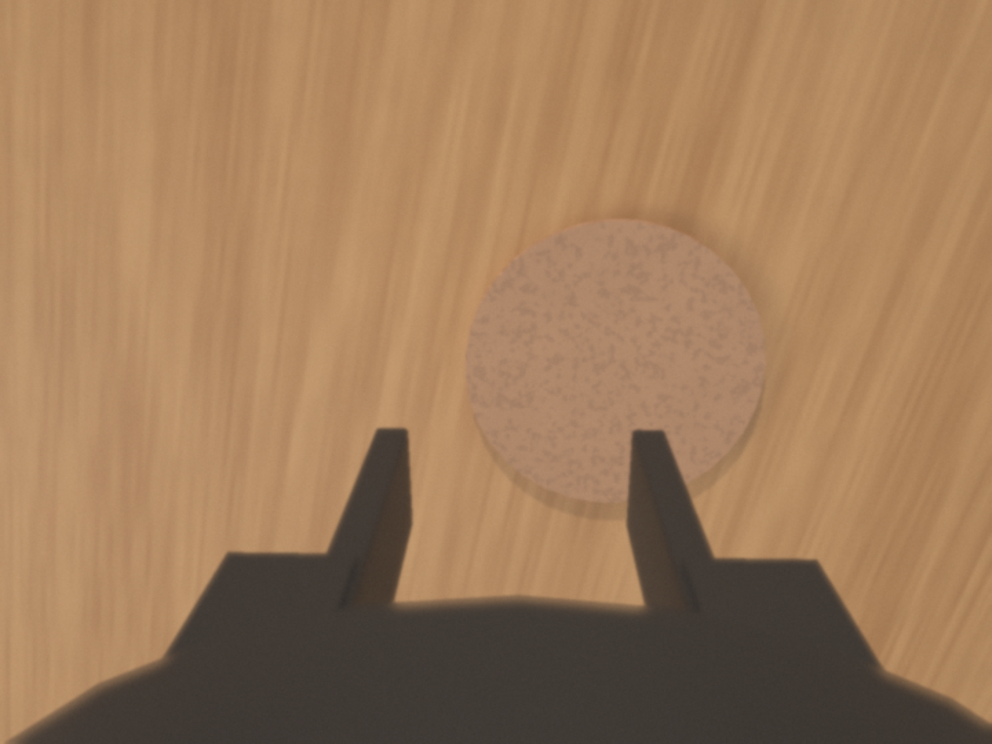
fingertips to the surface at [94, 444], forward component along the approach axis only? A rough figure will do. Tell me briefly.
Estimated 0.13 m.
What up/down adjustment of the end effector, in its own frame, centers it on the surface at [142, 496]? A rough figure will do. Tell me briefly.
Estimate: 0.08 m down.
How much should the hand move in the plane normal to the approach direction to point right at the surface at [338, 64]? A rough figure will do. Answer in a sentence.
Shift it 0.05 m to the left and 0.07 m up.
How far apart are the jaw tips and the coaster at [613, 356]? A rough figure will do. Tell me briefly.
Approximately 0.12 m.
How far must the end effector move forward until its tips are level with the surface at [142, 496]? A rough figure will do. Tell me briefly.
0.13 m from the fingertips.
